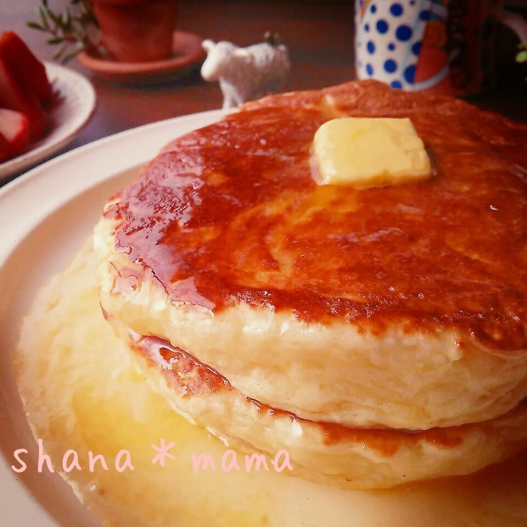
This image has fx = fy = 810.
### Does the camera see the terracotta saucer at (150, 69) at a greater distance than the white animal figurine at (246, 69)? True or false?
true

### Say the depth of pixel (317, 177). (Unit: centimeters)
around 27.3 cm

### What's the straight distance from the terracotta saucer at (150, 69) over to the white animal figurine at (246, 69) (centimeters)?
around 9.5 cm

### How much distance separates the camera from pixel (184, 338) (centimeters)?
around 24.2 cm

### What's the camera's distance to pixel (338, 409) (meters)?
around 0.238 m

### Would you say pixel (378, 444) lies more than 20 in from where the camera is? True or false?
false

